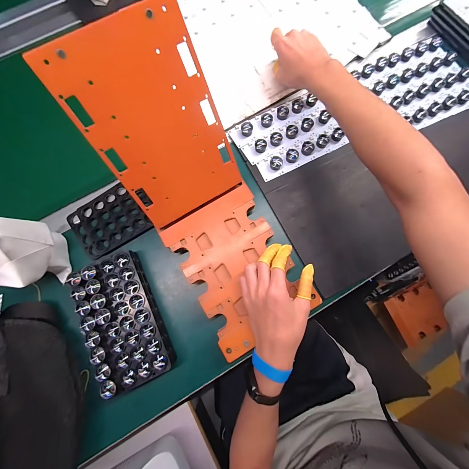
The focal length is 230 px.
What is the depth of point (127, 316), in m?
0.326
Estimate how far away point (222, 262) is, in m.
0.359
